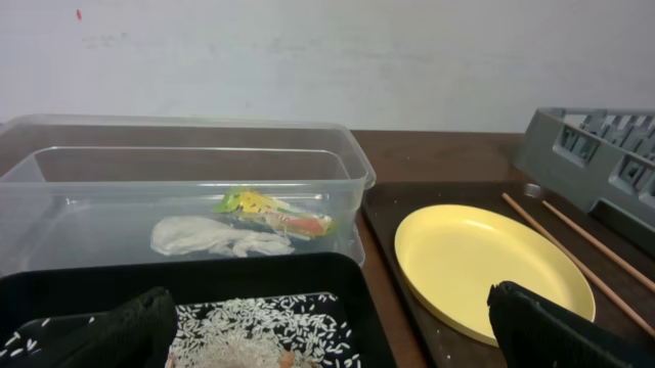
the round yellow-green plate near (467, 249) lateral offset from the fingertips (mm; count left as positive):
-150
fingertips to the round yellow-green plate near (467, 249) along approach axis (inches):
9
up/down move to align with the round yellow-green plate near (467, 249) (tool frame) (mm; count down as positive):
152
